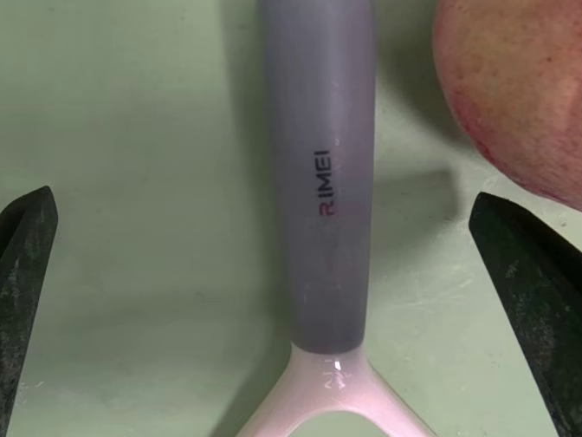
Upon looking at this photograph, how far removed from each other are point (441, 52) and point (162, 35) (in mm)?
60

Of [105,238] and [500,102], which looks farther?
[105,238]

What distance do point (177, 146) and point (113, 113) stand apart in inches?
0.67

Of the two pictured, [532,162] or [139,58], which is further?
[139,58]

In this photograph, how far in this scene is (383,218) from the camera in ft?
0.466

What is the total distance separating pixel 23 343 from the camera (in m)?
0.097

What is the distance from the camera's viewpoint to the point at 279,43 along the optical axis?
0.366 feet

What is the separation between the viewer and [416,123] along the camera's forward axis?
138 mm

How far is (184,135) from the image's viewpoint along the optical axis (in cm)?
13.1

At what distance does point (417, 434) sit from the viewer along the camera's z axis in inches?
5.80

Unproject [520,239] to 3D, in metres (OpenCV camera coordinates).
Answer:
(0.042, 0.004, 0.109)

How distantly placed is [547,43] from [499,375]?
99 mm

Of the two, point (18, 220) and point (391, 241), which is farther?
point (391, 241)

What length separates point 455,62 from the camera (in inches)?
4.10

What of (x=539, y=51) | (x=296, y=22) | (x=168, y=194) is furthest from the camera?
(x=168, y=194)

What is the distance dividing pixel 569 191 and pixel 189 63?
81mm

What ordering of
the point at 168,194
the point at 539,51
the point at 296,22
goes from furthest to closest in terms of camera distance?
the point at 168,194
the point at 296,22
the point at 539,51

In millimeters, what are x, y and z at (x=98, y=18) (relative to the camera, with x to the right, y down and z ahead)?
(-44, -45, 122)

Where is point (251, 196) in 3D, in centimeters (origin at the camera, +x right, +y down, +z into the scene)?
(-1.0, -0.5, 13.6)

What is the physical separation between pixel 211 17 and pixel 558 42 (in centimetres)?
7.3

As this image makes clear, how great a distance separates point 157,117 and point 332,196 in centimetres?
4.6

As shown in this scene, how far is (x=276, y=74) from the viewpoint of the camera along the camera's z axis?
0.372 ft

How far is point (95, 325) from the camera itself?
0.453 feet
